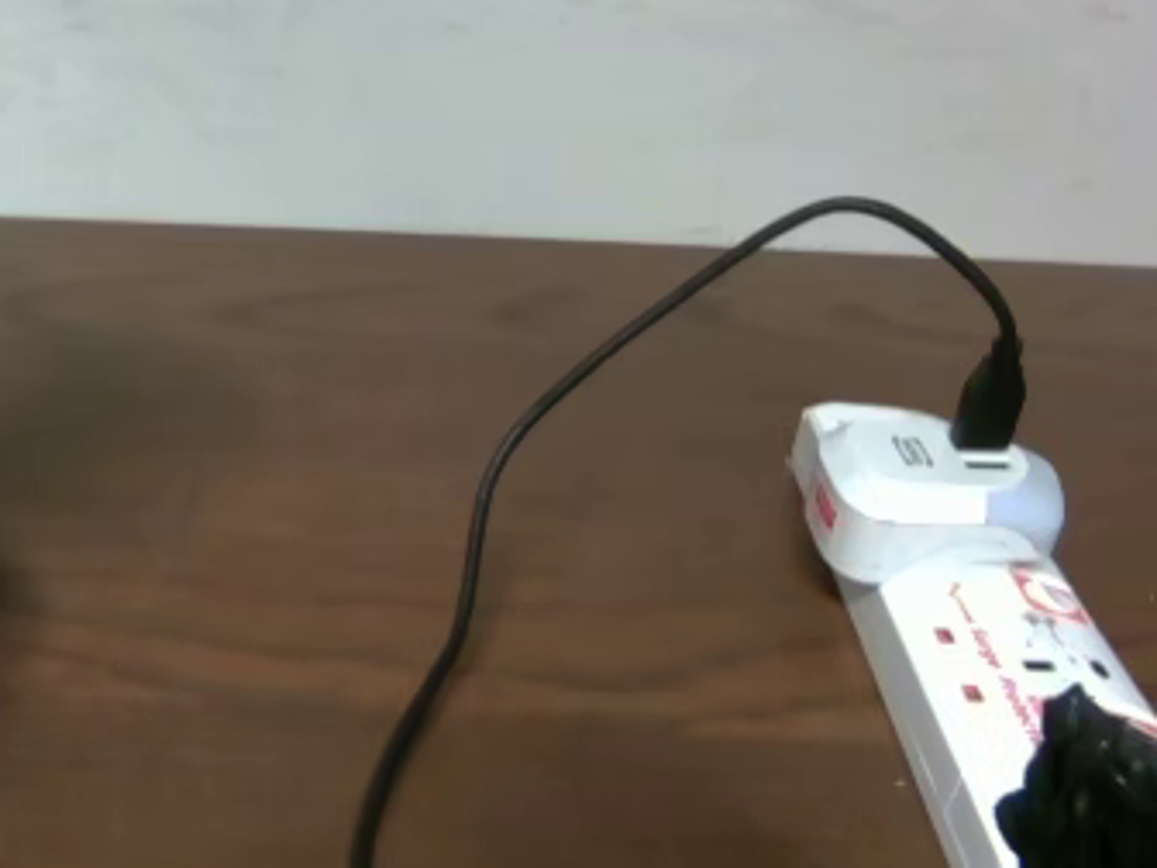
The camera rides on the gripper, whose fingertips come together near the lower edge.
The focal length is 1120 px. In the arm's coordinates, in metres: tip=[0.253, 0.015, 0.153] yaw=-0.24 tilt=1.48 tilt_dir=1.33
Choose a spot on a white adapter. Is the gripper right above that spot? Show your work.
White adapter: pixel (914, 466)
Going straight down, the gripper lands: below the image
Error right in the image: about 0.148 m
Error up in the image: about 0.233 m
Image right, in the arm's axes = (cos(yaw), sin(yaw)) = (cos(-0.24), sin(-0.24)) = (0.971, -0.238)
Image up, in the arm's axes = (-sin(yaw), cos(yaw)) = (0.238, 0.971)
Move = error right * image right + error up * image up = 0.148 * (0.971, -0.238) + 0.233 * (0.238, 0.971) = (0.199, 0.191) m
Goal = tip + move = (0.253, 0.015) + (0.199, 0.191) = (0.452, 0.206) m
Distance to move = sqrt(0.199^2 + 0.191^2) = 0.276 m
Lined up (within 0.02 m)? 0.276 >= 0.02, so no
